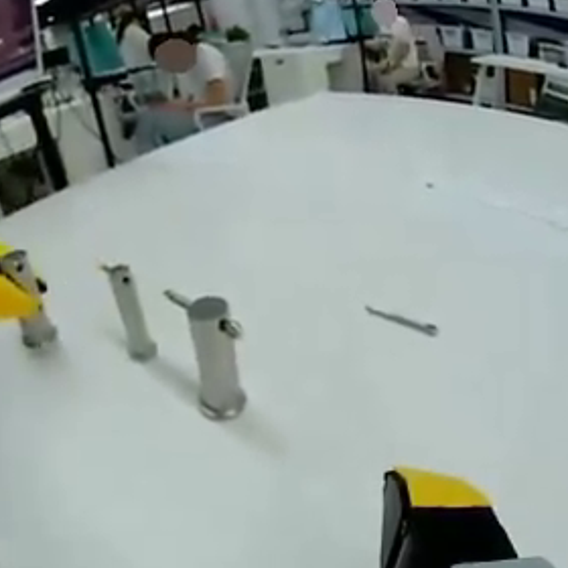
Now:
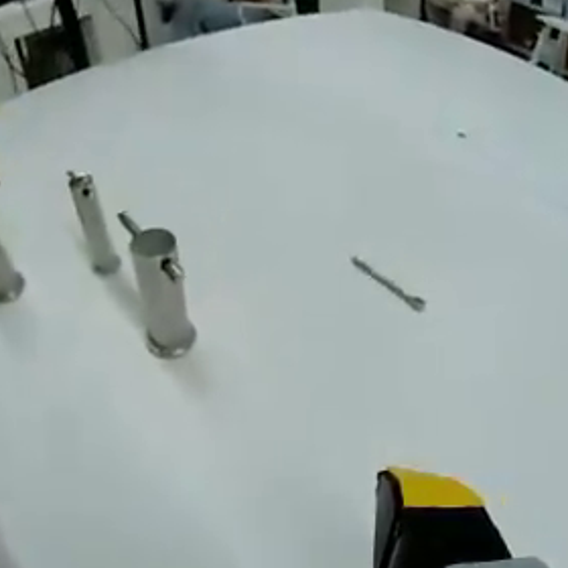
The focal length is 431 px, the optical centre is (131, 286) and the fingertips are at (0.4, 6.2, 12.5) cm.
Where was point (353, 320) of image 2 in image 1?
[378, 356]
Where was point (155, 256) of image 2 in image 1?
[212, 319]
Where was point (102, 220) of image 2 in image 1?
[140, 307]
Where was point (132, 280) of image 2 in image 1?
[184, 352]
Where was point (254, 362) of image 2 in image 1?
[302, 409]
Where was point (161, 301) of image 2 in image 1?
[215, 365]
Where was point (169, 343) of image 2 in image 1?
[222, 406]
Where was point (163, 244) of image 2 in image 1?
[216, 309]
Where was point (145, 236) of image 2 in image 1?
[197, 305]
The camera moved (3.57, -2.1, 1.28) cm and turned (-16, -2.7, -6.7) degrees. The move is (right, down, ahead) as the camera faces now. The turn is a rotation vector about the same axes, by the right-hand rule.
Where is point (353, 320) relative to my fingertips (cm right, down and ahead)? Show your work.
Match in image 1: (378, 356)
Lens distortion: too large to triangulate
Depth: about 20.3 cm
Right of the camera: about 11.5 cm
Down from the camera: about 1.7 cm
Offset = (right, down, depth) - fingertips = (11.5, 1.7, 20.3) - (0.4, 6.2, 12.5) = (11.1, -4.5, 7.8) cm
Is that point where the fingertips would close? no
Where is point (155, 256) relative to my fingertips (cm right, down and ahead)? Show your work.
Match in image 1: (212, 319)
Lens distortion: small
With the camera's turn undone = (212, 319) rotated by (16, 2.7, 6.7) degrees = (237, 208)
Parallax in x = 237 - 155 = 82 px
Pixels from centre = 237 - 131 = 106 px
Depth = (focal length * move right - pixels from centre * move ahead) / parallax = (431 * 3.57 - 106 * 1.28) / 82 = (1538.67 - 135.68) / 82 = 1402.99 / 82 = 17.1 cm
Right of the camera = (x - centre x) * depth / focal length = (155 - 131) * 17.1 / 431 = 1.0 cm
Down from the camera = (y - centre y) * depth / focal length = (256 - 286) * 17.1 / 431 = -1.2 cm
Offset = (right, down, depth) - fingertips = (1.0, -1.2, 17.1) - (0.4, 6.2, 12.5) = (0.6, -7.4, 4.6) cm
Is that point where the fingertips would close? no
